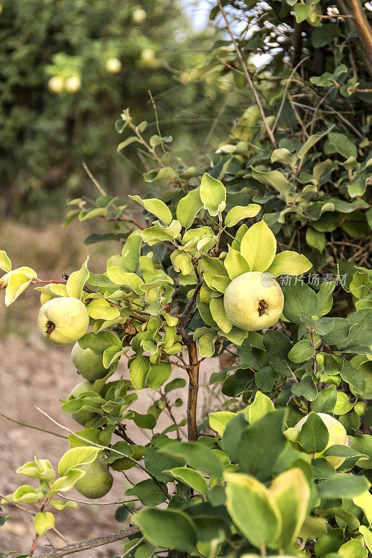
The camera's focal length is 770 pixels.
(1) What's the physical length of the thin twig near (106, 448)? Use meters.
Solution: About 0.208 meters.
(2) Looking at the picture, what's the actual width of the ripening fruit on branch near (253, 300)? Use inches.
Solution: About 2.7 inches.
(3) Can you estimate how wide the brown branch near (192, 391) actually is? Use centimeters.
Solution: About 1.1 centimeters.
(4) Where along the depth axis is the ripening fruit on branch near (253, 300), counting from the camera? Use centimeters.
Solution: About 85.9 centimeters.
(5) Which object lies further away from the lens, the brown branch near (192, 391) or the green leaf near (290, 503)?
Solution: The brown branch.
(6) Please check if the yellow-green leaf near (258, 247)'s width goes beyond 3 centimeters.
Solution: Yes.
